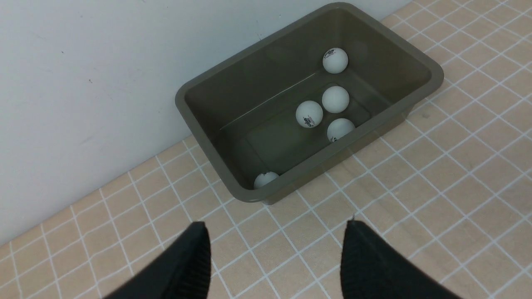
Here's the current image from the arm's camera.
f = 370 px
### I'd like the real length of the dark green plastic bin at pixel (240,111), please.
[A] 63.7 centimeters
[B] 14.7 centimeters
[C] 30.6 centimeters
C

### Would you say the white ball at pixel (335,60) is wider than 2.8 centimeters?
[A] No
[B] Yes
B

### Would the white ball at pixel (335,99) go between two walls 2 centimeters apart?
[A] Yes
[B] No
B

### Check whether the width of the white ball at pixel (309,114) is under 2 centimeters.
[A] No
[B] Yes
A

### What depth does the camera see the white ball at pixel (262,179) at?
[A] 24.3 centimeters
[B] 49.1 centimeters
B

